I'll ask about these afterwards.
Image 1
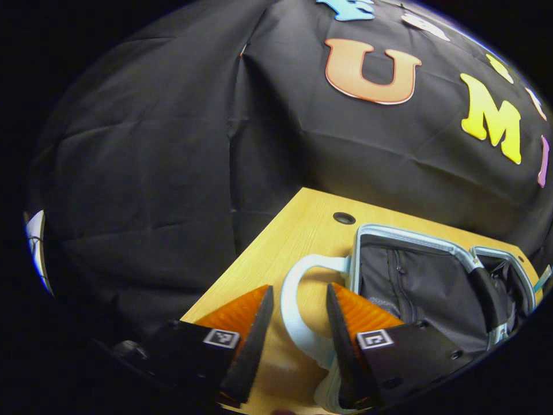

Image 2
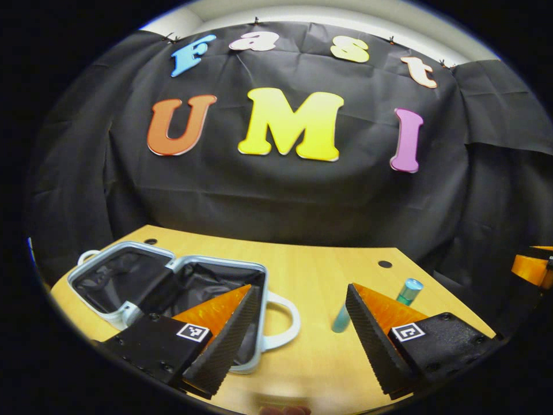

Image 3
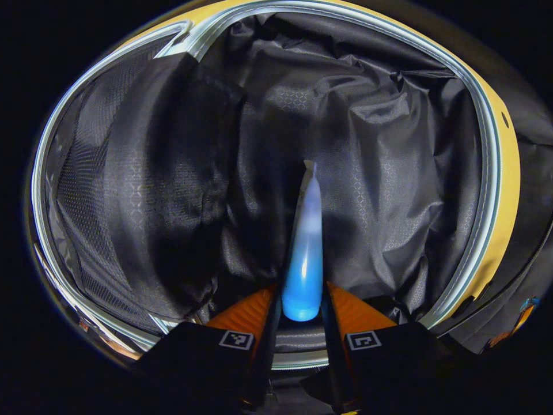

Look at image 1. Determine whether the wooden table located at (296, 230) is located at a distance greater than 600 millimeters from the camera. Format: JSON {"result": false}
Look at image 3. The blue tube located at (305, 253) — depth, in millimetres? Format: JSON {"result_mm": 112}
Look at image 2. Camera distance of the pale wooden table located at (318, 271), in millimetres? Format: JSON {"result_mm": 488}
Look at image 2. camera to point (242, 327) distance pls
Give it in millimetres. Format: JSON {"result_mm": 92}
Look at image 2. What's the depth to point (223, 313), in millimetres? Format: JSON {"result_mm": 92}
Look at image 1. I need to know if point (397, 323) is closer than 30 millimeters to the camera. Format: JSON {"result": false}
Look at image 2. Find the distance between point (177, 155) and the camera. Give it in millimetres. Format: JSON {"result_mm": 625}
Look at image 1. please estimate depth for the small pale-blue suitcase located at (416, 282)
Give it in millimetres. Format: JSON {"result_mm": 161}
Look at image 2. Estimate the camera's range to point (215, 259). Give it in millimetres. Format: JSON {"result_mm": 409}
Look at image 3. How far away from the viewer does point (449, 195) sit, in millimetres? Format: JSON {"result_mm": 119}
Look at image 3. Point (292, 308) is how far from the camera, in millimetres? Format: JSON {"result_mm": 112}
